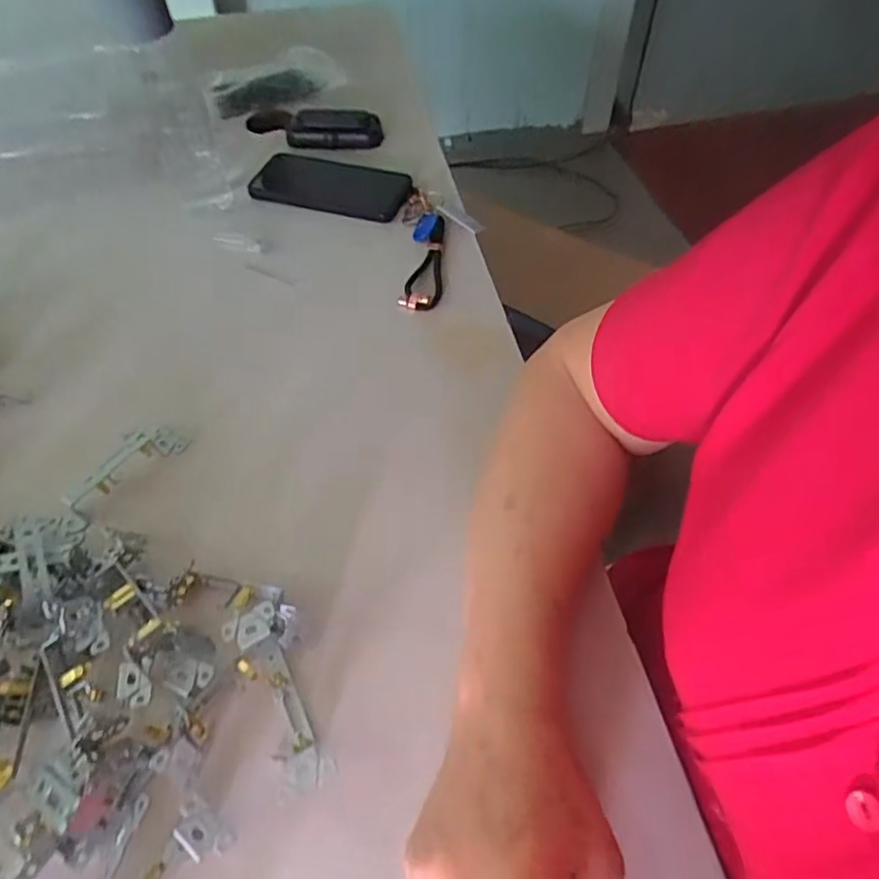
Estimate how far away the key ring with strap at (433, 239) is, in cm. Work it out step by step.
Edges: (455, 208), (399, 305)
Physical size ≈ 10.8 cm
Size in the image = sqrt((455 - 399)^2 + (305 - 208)^2) = 112 px
Focal length ≈ 600 px
Distance = focal length * physical size / size in the image = 600 * 10.8 / 112 = 57.9 cm
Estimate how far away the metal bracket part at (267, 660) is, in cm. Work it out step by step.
Edges: (249, 584), (297, 792)
Physical size ≈ 12.4 cm
Size in the image = sqrt((297 - 249)^2 + (792 - 584)^2) = 213 px
Distance = focal length * physical size / size in the image = 600 * 12.4 / 213 = 34.9 cm
